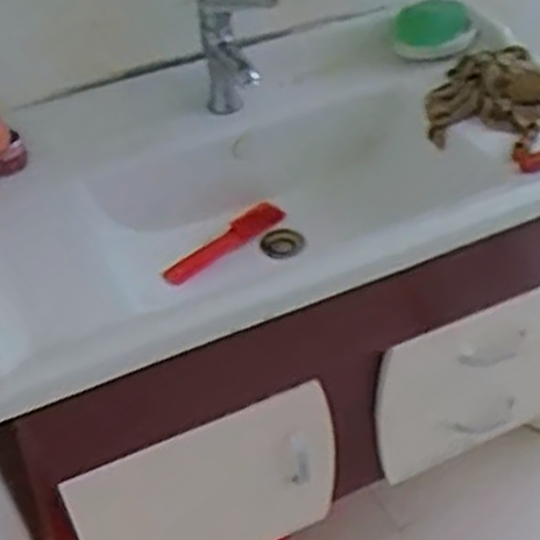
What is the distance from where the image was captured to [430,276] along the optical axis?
3.468 feet

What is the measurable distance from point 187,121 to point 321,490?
0.527m

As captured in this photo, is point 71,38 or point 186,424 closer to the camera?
point 186,424

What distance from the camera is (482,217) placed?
101.9cm

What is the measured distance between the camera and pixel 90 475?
1.040m

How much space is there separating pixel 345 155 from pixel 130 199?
0.300 meters

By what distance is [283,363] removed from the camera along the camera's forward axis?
3.438 feet

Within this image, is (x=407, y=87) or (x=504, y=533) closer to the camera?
(x=407, y=87)

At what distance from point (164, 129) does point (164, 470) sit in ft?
1.465

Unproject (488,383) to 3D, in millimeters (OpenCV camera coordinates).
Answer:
(307, 160, 1264)

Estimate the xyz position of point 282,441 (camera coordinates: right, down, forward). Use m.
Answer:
(0.016, 0.216, 1.144)

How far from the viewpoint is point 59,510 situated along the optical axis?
1.070 meters

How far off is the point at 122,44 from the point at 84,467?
0.534m

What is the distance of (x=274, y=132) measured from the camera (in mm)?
1271

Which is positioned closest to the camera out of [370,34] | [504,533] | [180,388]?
[180,388]

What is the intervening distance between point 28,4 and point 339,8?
1.361ft

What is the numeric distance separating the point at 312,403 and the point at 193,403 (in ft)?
0.547

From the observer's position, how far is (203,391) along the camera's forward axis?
1020mm

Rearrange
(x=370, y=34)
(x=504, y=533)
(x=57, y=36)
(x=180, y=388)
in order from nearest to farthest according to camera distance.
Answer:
1. (x=180, y=388)
2. (x=57, y=36)
3. (x=370, y=34)
4. (x=504, y=533)

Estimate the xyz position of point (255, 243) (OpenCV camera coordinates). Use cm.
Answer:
(-1.9, -3.5, 124.8)

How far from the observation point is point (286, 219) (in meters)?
1.279

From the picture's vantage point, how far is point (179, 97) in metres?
1.234

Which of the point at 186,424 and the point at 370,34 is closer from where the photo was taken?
the point at 186,424
